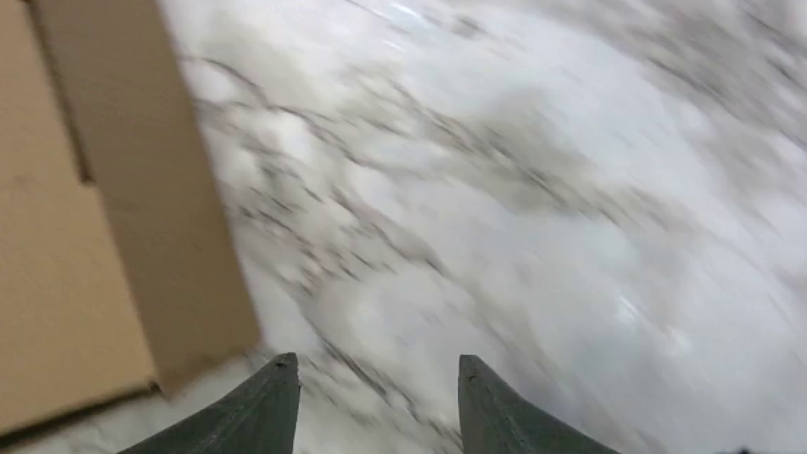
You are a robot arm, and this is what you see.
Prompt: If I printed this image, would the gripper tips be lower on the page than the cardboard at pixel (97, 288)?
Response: Yes.

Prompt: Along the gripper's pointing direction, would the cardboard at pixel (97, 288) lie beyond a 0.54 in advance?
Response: Yes.

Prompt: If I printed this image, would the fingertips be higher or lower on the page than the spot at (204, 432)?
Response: In the image, the fingertips appear higher than the spot at (204, 432).

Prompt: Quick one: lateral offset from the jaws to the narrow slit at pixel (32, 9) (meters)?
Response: Best guess: 0.105 m left.

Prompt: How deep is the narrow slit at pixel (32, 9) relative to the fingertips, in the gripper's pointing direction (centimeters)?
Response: Approx. 9.2 cm.

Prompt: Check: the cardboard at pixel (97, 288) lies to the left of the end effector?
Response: Yes.

